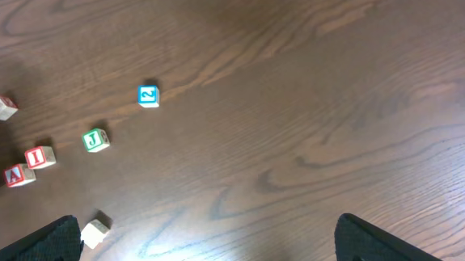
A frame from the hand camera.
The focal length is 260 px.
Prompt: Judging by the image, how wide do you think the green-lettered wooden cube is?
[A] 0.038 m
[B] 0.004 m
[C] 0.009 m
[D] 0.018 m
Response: [A] 0.038 m

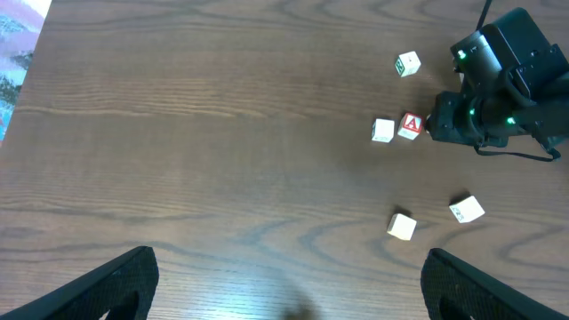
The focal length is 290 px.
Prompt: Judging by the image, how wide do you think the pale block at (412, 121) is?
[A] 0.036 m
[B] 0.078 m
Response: [A] 0.036 m

